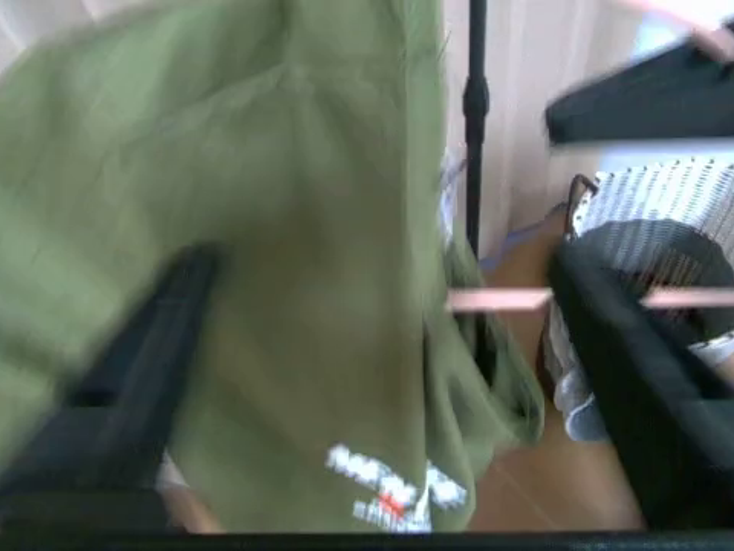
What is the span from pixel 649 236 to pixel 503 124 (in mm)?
424

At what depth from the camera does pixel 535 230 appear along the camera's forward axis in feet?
5.183

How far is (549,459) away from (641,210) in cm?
60.1

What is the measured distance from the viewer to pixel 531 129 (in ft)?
4.005

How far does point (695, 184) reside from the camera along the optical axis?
3.525ft

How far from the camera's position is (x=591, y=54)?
46.64 inches

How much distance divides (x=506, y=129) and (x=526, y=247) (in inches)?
19.41

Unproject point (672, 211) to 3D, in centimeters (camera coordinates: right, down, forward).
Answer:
(67.8, -14.1, 111.9)

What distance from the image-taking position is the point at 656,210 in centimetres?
111.9

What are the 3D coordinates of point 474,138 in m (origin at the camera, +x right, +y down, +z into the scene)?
(0.151, -0.192, 0.697)

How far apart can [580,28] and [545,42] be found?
109 mm

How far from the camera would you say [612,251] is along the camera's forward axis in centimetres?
118.9

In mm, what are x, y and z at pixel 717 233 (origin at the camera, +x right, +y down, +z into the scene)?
(752, -90, 1082)

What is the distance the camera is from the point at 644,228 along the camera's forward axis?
1.151 metres

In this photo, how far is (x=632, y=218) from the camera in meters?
1.138

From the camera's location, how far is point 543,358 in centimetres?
124.2
